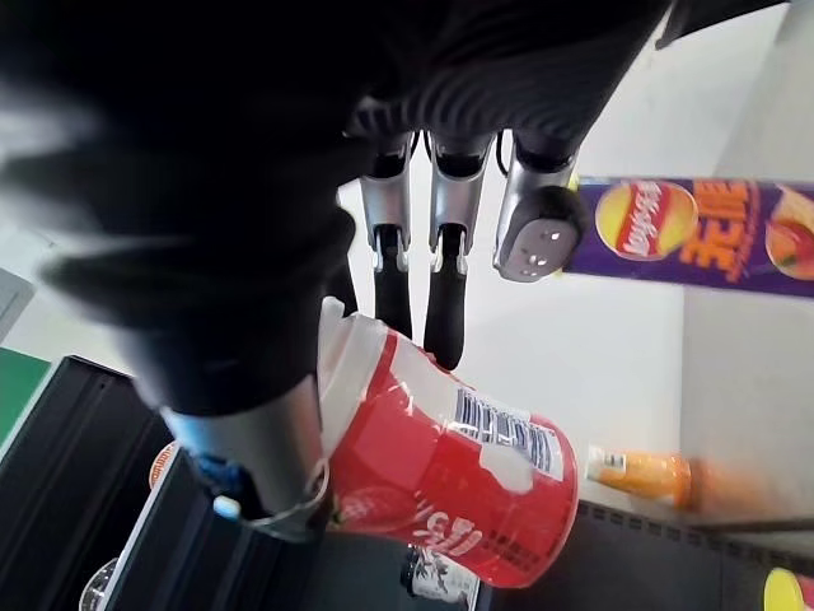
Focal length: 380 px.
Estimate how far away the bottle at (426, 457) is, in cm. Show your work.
Physical size ≈ 4.6 cm
Opposite edges: (387, 536), (463, 384)
Size in pixels = √((463 - 387)² + (536 - 384)²) = 170 px
Distance = focal length × physical size / size in pixels = 380 × 4.6 / 170 = 10.3 cm
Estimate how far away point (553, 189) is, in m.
0.109
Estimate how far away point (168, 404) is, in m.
0.066
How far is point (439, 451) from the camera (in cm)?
10.1
